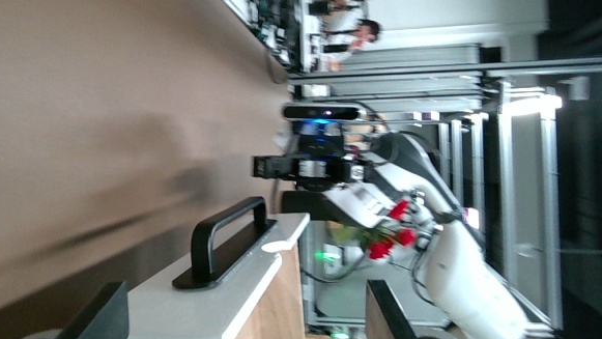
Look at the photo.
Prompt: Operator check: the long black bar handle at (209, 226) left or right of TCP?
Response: Left

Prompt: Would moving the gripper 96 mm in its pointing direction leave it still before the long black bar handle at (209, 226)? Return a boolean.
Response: True

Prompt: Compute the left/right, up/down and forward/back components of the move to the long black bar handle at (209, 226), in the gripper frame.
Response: 42 mm left, 25 mm down, 161 mm forward

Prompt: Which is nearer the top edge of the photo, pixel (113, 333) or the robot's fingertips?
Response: The robot's fingertips

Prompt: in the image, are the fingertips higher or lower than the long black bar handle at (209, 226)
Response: Lower

